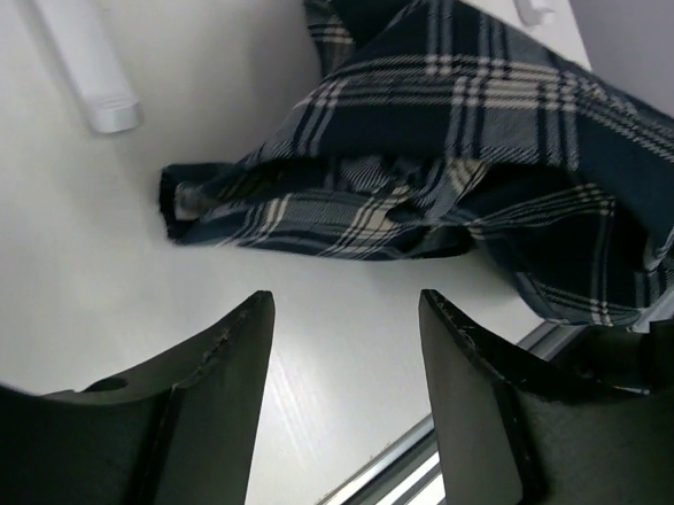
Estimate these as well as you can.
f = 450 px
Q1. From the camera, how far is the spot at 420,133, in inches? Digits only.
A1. 7.6

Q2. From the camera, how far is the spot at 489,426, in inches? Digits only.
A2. 3.1

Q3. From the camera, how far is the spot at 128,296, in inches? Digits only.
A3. 10.6

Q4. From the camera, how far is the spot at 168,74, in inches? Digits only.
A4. 12.0

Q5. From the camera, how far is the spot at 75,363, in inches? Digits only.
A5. 9.9

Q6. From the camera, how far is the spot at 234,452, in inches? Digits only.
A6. 4.2

